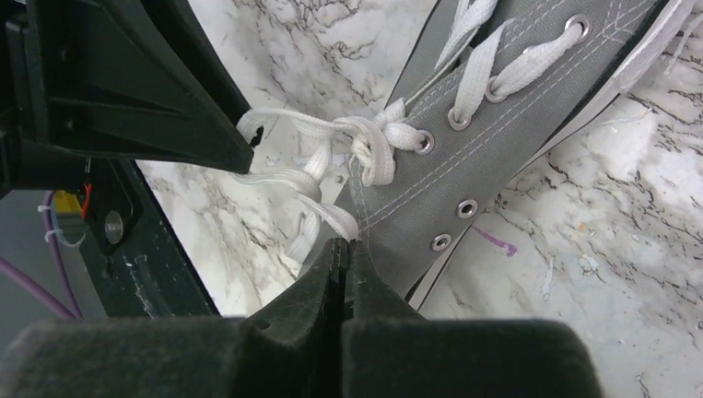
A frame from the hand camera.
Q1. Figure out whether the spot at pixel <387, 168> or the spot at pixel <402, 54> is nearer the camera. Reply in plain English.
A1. The closer one is the spot at pixel <387, 168>.

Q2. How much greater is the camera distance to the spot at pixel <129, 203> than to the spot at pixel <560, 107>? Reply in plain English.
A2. It's 21.6 cm farther away.

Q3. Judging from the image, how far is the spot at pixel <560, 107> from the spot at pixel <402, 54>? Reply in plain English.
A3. Looks like 10.1 cm.

